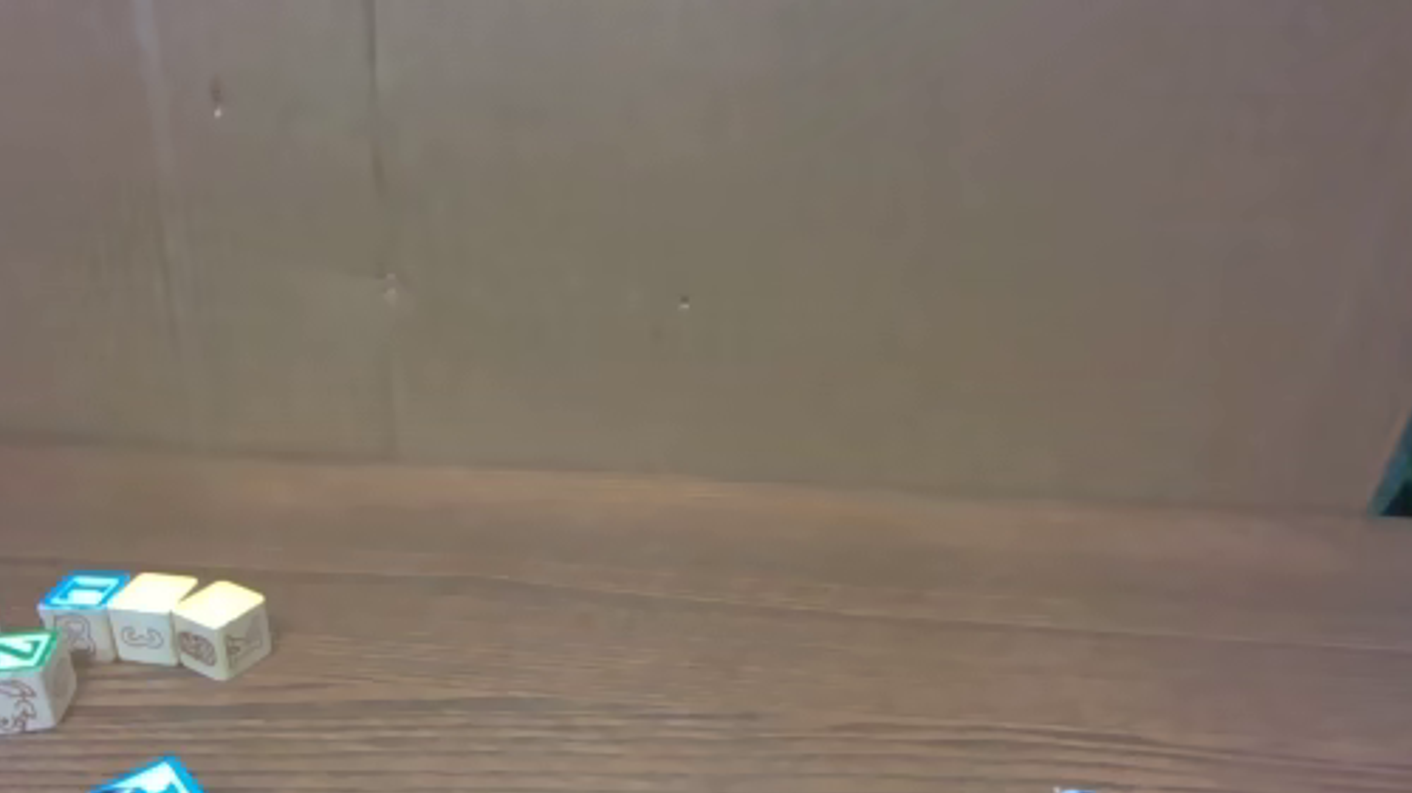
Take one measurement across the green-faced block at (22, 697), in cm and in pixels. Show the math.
Physical span ≈ 4.2 cm
Opposite edges: (13, 632), (27, 733)
Span in the image = √((27 − 13)² + (733 − 632)²) = 102 px
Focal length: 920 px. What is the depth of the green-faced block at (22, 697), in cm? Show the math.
Distance = focal length × physical span / span in the image = 920 × 4.2 / 102 = 37.9 cm
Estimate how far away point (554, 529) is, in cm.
55.6
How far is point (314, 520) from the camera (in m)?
0.555
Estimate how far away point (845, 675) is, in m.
0.429
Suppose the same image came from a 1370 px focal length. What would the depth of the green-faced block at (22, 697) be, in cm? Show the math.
Distance = focal length × physical span / span in the image = 1370 × 4.2 / 102 = 56.4 cm
